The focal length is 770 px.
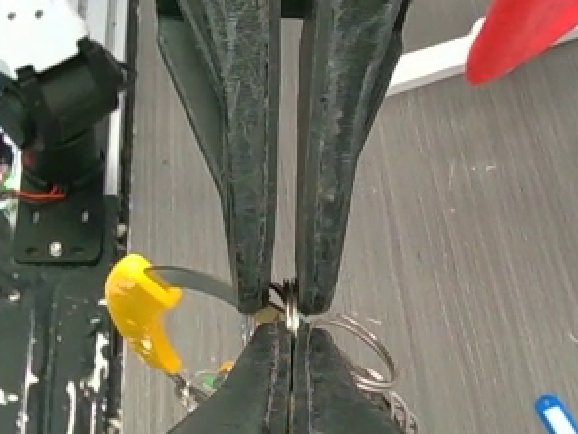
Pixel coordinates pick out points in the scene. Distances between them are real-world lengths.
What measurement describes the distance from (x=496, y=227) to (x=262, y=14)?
0.59 meters

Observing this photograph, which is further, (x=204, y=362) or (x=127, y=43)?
(x=127, y=43)

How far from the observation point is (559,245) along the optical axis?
2.238 feet

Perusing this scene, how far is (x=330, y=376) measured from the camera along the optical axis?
11.2 centimetres

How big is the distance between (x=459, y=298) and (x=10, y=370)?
1.185ft

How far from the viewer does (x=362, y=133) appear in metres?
0.14

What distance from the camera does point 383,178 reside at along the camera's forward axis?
703 mm

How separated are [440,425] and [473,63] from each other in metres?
0.28

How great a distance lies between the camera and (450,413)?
58.4 cm

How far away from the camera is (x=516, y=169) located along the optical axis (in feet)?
2.38

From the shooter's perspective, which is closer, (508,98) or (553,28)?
(553,28)

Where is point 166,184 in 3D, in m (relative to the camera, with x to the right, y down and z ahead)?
(-0.107, -0.028, 0.677)

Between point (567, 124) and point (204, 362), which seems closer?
point (204, 362)

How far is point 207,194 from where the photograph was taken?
676mm

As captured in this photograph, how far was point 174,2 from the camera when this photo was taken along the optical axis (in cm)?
17.1

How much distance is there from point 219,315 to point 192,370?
5.0cm

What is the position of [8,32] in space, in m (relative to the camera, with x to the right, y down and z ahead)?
(-0.184, -0.121, 0.512)

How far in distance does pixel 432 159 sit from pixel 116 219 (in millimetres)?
295

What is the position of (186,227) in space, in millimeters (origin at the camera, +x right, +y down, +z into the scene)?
(-87, 10, 655)

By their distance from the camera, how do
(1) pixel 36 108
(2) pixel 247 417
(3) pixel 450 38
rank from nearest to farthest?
(2) pixel 247 417 < (1) pixel 36 108 < (3) pixel 450 38

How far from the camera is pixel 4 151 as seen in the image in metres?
0.68

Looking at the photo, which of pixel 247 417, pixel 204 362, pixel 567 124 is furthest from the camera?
pixel 567 124

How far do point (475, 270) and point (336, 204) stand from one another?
1.778ft
